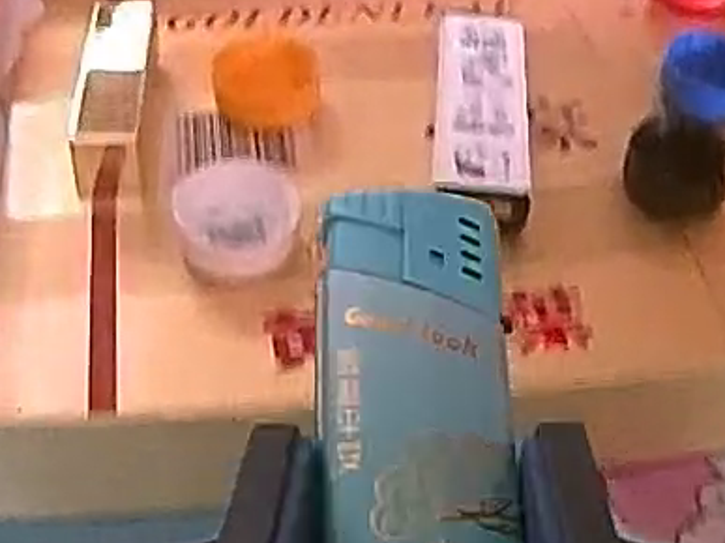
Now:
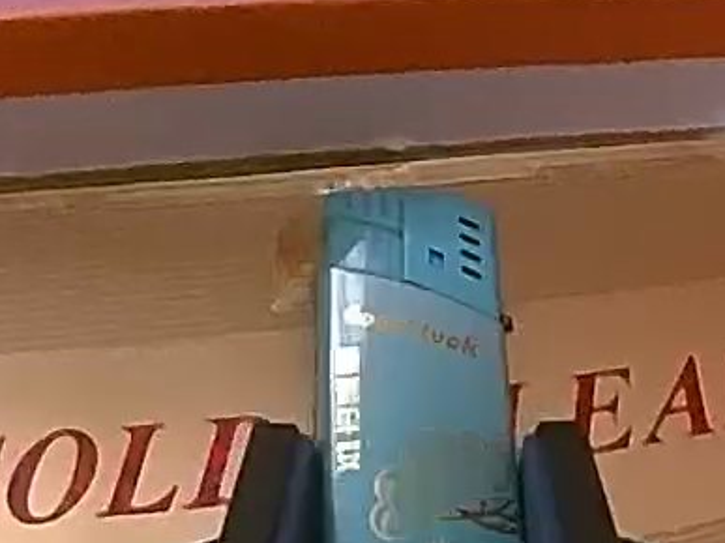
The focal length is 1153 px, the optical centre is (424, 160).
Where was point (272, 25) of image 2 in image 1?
out of view
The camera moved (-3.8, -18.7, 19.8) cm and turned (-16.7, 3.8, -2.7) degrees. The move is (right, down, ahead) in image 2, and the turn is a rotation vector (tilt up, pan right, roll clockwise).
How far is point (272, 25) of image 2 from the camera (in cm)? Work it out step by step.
Match in image 1: out of view, so can't triangulate
Depth by eye ≈ 13.6 cm
